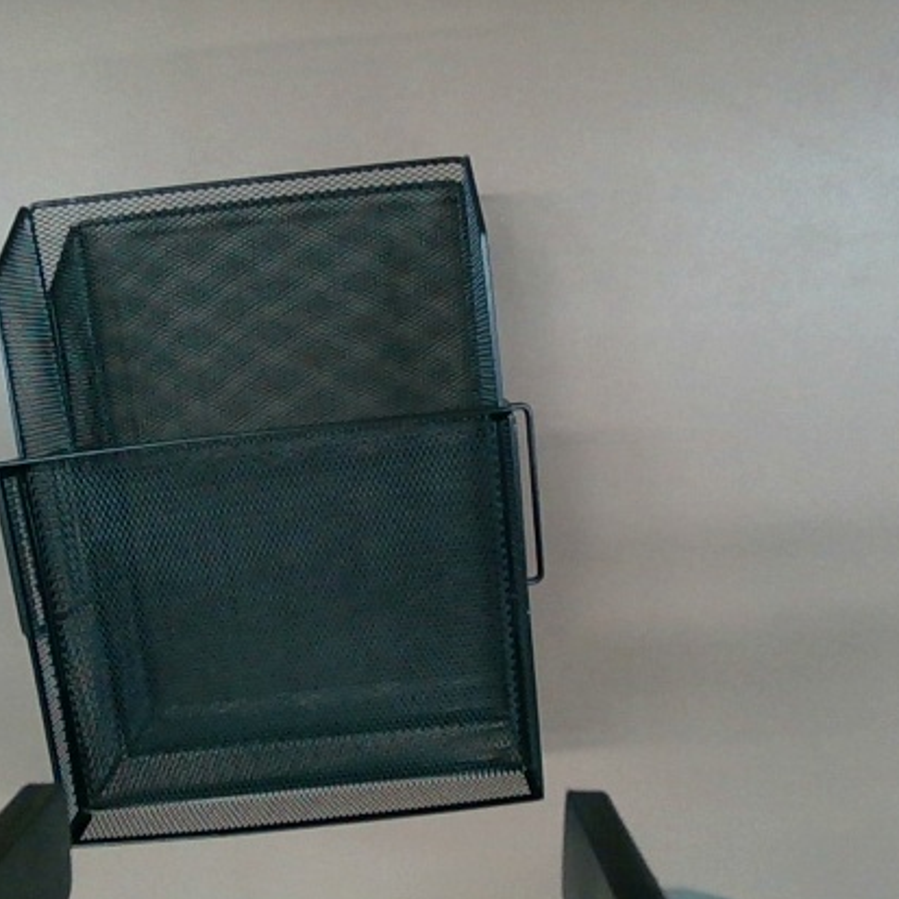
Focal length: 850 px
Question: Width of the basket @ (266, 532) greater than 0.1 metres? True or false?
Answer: True.

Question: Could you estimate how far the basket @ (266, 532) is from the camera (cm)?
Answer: Approximately 55.2 centimetres.

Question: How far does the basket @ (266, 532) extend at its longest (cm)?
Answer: It's 37.4 centimetres long.

